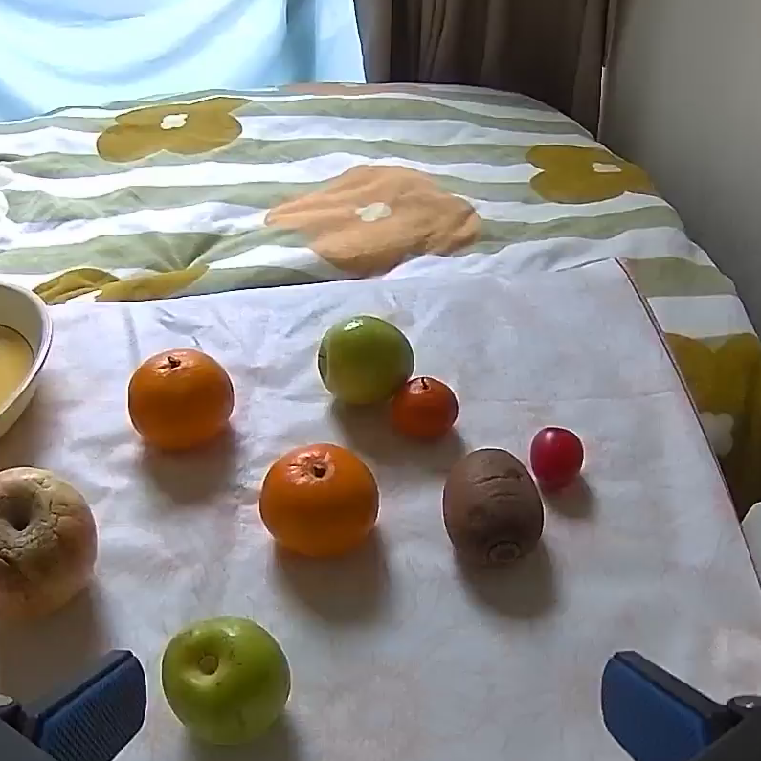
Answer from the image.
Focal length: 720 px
Poking the green apple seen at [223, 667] so it moves toward the image's vertical centre line: left or right side? Answer: left
If you cut the picture in two and binned the half without the green apple, which half, right or left, did you bin? Answer: right
